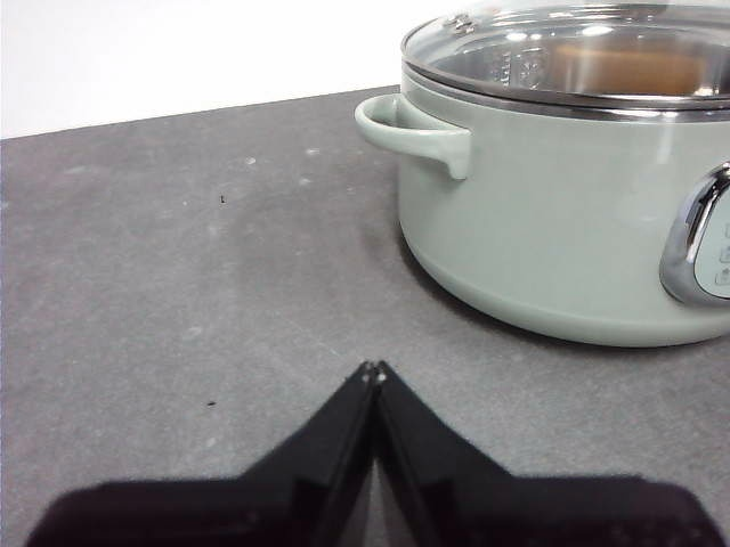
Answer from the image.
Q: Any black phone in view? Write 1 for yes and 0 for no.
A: 0
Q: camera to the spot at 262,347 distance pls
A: Relative to the camera, the spot at 262,347 sits at a depth of 0.305 m.
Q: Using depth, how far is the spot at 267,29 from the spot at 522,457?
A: A straight line from the spot at 267,29 to the spot at 522,457 would be 0.621 m long.
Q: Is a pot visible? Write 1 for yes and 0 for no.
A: 1
